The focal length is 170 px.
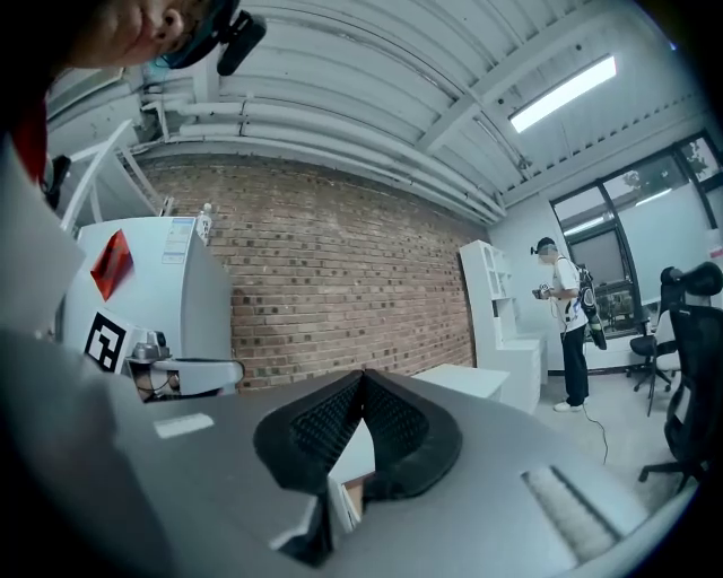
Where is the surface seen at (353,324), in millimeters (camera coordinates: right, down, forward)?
(-74, 255, 1114)

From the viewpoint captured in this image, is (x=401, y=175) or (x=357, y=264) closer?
(x=357, y=264)

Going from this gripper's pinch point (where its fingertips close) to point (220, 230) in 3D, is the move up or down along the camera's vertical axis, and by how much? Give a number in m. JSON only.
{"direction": "up", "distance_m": 0.397}

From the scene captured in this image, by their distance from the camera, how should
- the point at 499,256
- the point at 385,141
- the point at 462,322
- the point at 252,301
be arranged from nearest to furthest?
1. the point at 252,301
2. the point at 385,141
3. the point at 462,322
4. the point at 499,256

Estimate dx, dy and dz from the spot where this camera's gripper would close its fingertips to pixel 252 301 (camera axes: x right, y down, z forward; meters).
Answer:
(-0.630, 0.037, 0.763)

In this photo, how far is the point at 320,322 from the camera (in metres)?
1.021

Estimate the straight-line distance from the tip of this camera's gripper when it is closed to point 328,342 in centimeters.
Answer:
98.0

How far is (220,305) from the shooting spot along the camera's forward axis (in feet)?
1.972

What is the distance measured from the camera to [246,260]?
0.896 m

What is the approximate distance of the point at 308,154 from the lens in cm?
118.2

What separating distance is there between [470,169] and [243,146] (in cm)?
248.3

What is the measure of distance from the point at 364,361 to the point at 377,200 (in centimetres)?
136.6

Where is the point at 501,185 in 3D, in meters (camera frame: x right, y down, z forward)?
(2.074, -1.528, 1.946)

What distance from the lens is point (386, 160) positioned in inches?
49.58

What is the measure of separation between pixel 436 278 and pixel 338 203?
1.126 metres

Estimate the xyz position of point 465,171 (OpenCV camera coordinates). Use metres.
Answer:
(1.311, -1.488, 1.757)

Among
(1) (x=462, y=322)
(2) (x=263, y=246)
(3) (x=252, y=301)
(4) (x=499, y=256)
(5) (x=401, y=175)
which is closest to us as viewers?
(3) (x=252, y=301)

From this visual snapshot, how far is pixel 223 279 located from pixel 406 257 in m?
1.315

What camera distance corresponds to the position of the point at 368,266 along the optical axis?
1266 millimetres

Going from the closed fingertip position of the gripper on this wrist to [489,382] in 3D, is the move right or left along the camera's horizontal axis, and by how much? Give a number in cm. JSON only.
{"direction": "right", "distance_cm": 78.3}

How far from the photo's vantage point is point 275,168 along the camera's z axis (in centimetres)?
108.8

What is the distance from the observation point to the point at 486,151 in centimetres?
141.7

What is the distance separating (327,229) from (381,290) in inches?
23.59

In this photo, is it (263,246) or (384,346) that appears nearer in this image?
(263,246)

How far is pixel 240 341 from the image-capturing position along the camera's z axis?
79.3 cm

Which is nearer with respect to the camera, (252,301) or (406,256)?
(252,301)

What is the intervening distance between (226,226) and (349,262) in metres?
0.857
